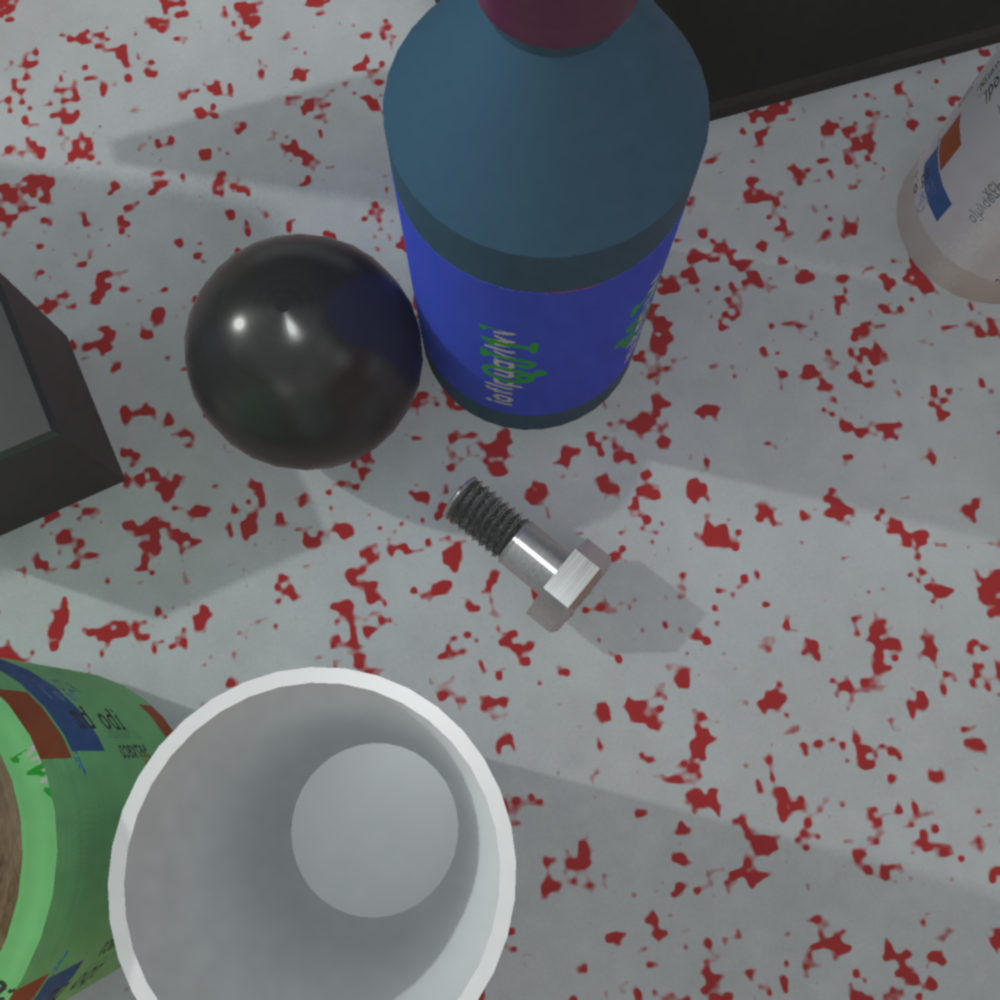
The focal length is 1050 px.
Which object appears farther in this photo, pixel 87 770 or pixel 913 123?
pixel 913 123

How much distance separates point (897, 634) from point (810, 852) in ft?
0.228

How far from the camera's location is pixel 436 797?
30.0cm

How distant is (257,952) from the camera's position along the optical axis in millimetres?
238

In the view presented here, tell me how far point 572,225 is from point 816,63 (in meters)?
0.190

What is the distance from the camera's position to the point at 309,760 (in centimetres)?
28.7

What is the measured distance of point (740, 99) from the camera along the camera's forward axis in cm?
34.6

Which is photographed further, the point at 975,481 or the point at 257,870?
the point at 975,481

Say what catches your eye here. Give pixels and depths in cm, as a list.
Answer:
- ball (303, 351): 26.7 cm

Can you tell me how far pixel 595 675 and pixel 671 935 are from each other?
0.247 ft

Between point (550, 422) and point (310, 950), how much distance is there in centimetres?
16.3

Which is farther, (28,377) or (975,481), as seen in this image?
(975,481)

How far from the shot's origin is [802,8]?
1.158 ft

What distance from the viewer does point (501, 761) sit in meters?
0.306

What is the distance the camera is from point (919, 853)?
301 mm

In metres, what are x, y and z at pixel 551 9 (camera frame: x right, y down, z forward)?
(0.008, -0.079, 0.169)

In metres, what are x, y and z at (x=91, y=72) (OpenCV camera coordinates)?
(-0.140, -0.146, 0.358)

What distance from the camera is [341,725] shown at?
0.263m
